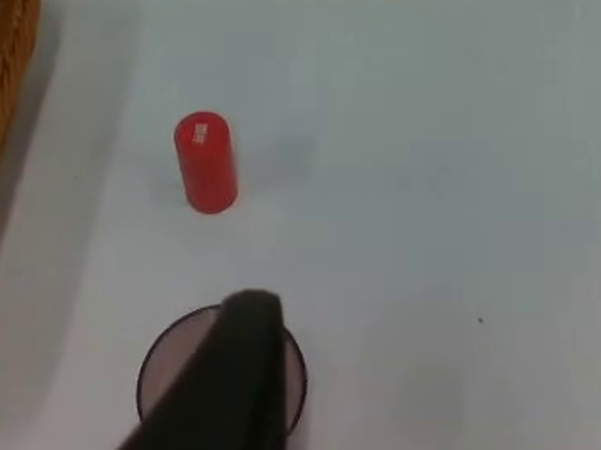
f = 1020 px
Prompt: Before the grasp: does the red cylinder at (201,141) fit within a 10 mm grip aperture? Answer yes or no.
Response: no

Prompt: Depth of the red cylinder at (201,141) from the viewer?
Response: 52.9 cm

